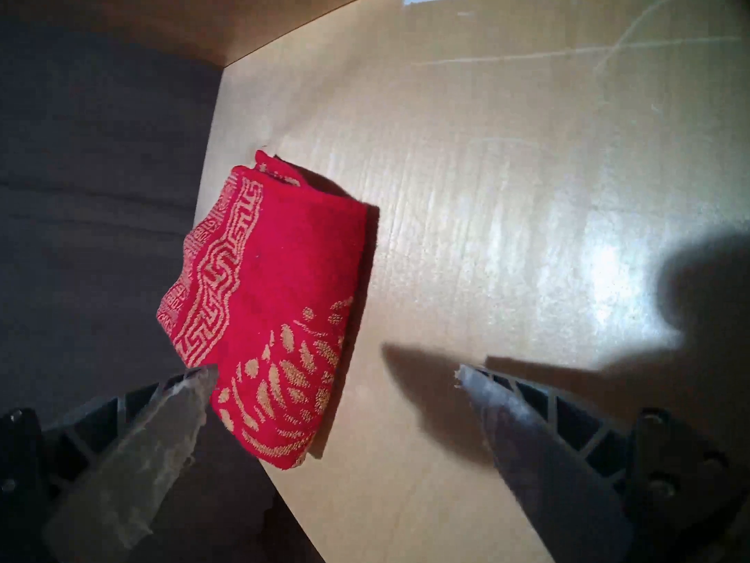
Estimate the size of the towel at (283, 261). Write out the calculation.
True size ≈ 18.7 cm
Edges: (224, 424), (316, 174)
Apparent size = sqrt((316 - 224)^2 + (424 - 174)^2) = 266 px
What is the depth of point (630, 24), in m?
0.092
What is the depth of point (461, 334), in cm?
14.6
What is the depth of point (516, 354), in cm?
12.7
